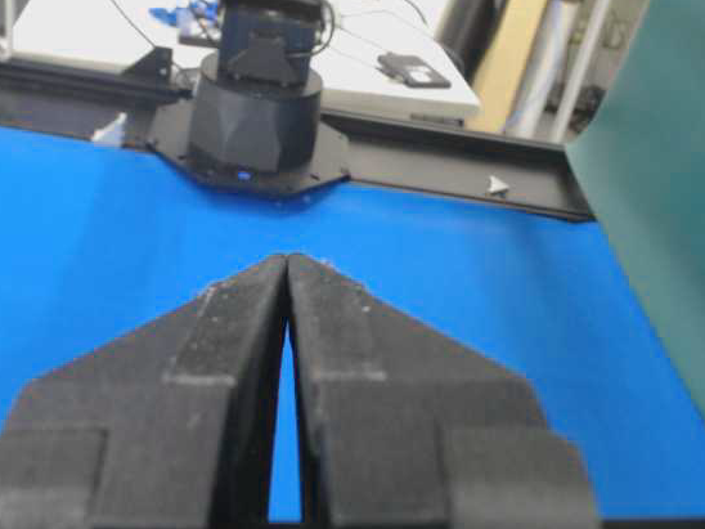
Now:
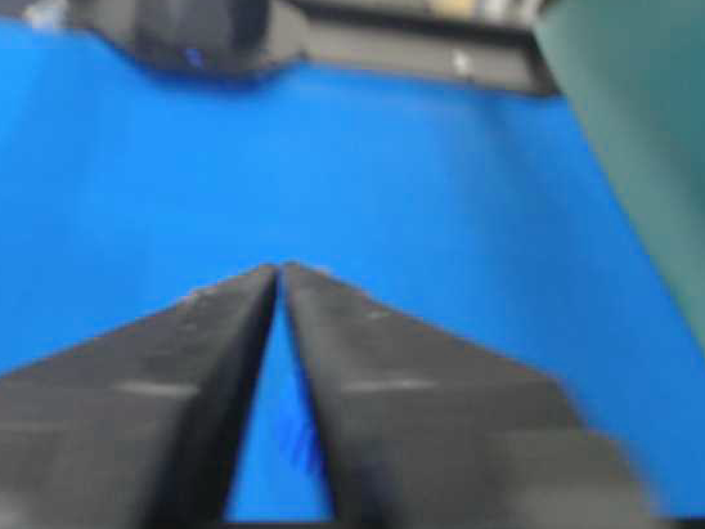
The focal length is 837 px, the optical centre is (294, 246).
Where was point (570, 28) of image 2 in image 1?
[602, 157]
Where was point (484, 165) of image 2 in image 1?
[520, 286]
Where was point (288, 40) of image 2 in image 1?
[332, 162]
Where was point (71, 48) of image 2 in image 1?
[129, 165]
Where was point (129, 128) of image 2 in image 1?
[182, 242]
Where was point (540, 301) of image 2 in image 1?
[578, 423]
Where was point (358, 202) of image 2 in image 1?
hidden
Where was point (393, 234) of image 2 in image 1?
hidden
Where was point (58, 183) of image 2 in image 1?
[116, 294]
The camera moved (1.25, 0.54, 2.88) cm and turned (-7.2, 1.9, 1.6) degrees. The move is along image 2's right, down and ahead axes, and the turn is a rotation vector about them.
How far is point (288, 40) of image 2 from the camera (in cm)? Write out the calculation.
Same point in image 1: (332, 162)
Lens distortion: small
With the camera's turn undone = (332, 162) rotated by (7.2, -1.9, -1.6) degrees = (301, 53)
Parallax in x = 301 - 288 = 13 px
Pixels from centre = 301 - 294 = 7 px
Depth = (focal length * move right - pixels from centre * move ahead) / parallax = (837 * 1.25 - 7 * 2.88) / 13 = (1046.25 - 20.16) / 13 = 1026.09 / 13 = 78.9 cm
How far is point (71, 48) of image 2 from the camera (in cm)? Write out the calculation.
Same point in image 1: (129, 165)
Lens distortion: small
With the camera's turn undone = (129, 165) rotated by (7.2, -1.9, -1.6) degrees = (93, 61)
Parallax in x = 93 - 71 = 22 px
Pixels from centre = 93 - 294 = -201 px
Depth = (focal length * move right - pixels from centre * move ahead) / parallax = (837 * 1.25 - (-201) * 2.88) / 22 = (1046.25 - (-578.88)) / 22 = 1625.13 / 22 = 73.9 cm
